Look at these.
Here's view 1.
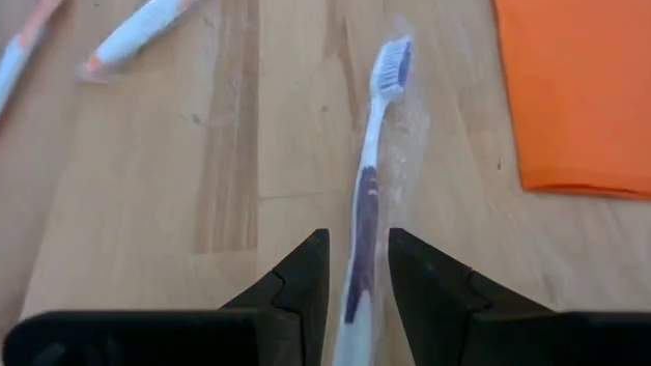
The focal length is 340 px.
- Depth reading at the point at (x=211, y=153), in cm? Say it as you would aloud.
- fifteen centimetres
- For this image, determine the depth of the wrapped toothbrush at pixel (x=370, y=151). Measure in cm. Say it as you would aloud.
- fourteen centimetres
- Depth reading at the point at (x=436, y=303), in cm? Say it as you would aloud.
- seven centimetres
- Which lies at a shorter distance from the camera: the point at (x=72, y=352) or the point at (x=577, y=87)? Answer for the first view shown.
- the point at (x=72, y=352)
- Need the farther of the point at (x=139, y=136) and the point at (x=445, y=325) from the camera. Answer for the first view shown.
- the point at (x=139, y=136)
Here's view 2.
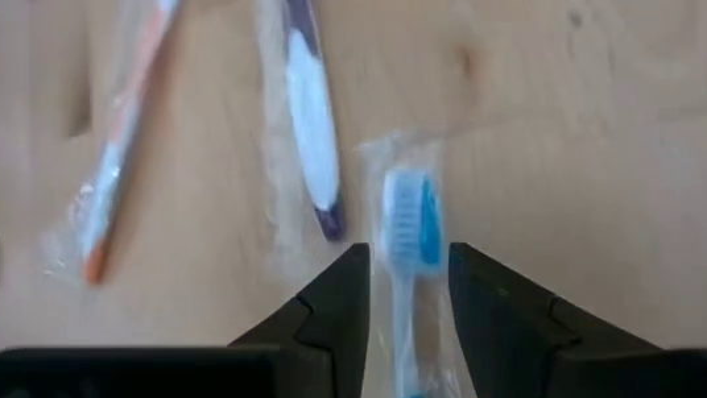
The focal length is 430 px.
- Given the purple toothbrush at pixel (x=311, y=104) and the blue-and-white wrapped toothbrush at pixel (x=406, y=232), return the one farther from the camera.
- the purple toothbrush
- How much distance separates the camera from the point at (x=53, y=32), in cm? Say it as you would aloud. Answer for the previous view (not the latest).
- nineteen centimetres
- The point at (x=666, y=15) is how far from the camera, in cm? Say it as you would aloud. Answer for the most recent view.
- ten centimetres
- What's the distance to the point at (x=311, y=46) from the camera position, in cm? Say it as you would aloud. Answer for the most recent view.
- fifteen centimetres
